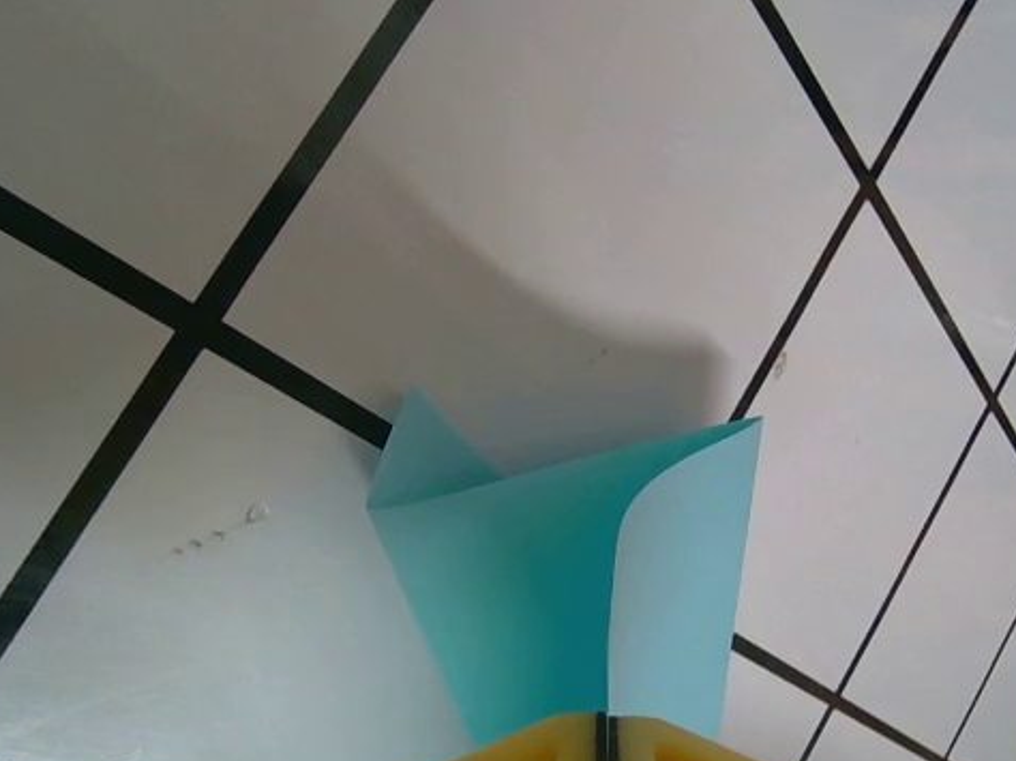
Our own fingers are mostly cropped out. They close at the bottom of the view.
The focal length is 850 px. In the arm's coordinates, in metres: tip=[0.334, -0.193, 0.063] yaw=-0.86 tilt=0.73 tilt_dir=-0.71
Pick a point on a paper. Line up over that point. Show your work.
Paper: pixel (571, 588)
Spot straight below the gripper: (375, 577)
Gap right in the image: about 0.015 m
Gap up in the image: about 0.005 m
Image right, in the arm's axes = (cos(yaw), sin(yaw)) = (cos(-0.86), sin(-0.86)) = (0.652, -0.758)
Image up, in the arm's axes = (-sin(yaw), cos(yaw)) = (0.758, 0.652)
Move = gap right * image right + gap up * image up = 0.015 * (0.652, -0.758) + 0.005 * (0.758, 0.652) = (0.014, -0.008) m
Target = tip + move = (0.334, -0.193) + (0.014, -0.008) = (0.348, -0.201) m
Distance to move = sqrt(0.014^2 + (-0.008)^2) = 0.016 m
Lined up to begin with (within 0.02 m)? 0.016 < 0.02, so yes
